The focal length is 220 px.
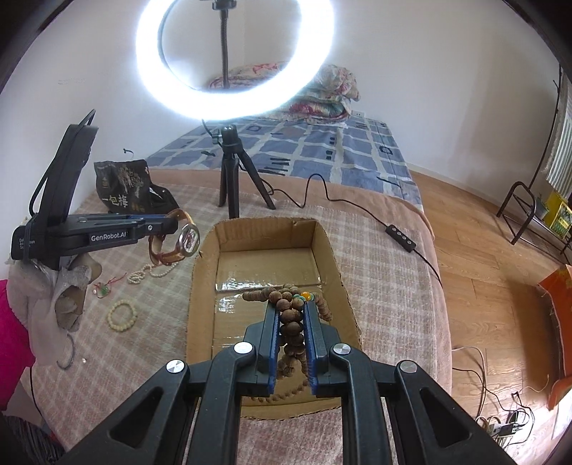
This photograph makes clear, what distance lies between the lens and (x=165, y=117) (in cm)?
74.3

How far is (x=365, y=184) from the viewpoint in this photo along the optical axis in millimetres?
575

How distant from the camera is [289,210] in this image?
0.454 meters

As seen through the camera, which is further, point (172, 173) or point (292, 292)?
point (172, 173)

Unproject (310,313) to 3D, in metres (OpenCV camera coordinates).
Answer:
(0.011, 0.032, 0.104)

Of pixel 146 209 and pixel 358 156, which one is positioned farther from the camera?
pixel 358 156

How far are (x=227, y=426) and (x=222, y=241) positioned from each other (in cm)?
32.4

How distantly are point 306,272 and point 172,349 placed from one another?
0.230 meters

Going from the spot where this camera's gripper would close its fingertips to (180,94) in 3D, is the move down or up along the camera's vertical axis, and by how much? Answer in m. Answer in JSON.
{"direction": "up", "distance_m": 0.251}

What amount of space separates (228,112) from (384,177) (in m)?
0.537

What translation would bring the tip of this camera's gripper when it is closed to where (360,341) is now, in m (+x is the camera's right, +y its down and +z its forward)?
(0.074, 0.060, 0.076)

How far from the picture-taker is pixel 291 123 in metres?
0.962

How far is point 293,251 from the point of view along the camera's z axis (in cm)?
36.8

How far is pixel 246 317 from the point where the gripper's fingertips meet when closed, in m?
0.175

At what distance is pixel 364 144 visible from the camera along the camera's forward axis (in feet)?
2.728

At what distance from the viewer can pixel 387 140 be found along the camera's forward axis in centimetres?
92.7

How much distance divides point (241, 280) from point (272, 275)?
0.048m

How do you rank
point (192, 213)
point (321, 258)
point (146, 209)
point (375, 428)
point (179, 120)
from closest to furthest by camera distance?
point (375, 428), point (321, 258), point (146, 209), point (192, 213), point (179, 120)

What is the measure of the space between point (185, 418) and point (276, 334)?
0.168ft

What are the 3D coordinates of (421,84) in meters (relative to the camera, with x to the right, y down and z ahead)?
(0.879, -1.080, 0.934)

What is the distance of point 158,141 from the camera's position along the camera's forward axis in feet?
2.496

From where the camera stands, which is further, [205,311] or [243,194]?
[243,194]

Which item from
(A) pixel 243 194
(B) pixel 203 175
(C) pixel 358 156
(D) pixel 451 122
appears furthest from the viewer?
(D) pixel 451 122

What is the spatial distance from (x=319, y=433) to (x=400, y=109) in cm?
166.8

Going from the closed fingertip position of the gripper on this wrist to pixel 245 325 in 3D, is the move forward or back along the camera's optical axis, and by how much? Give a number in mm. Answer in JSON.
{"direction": "forward", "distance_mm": 148}

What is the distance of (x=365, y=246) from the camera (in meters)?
0.388

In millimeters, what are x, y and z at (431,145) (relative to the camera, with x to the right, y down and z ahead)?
(1047, -756, 1224)
